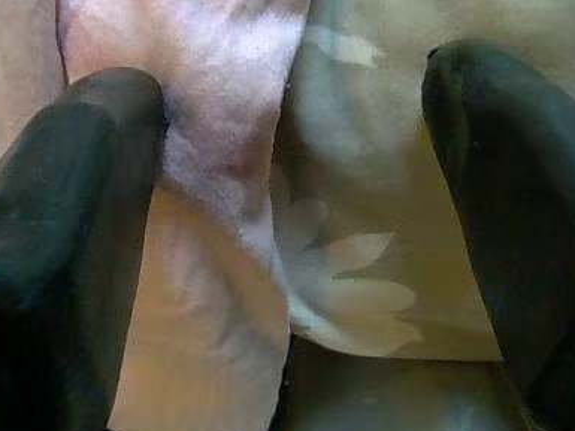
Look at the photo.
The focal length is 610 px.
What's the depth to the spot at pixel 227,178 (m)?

0.107 m

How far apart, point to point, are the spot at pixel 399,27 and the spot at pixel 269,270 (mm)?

53 mm

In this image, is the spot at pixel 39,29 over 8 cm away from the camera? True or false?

true

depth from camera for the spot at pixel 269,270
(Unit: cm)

12.0 cm

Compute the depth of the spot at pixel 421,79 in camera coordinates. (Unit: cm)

10.3 cm

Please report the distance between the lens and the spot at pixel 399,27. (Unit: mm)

101 mm

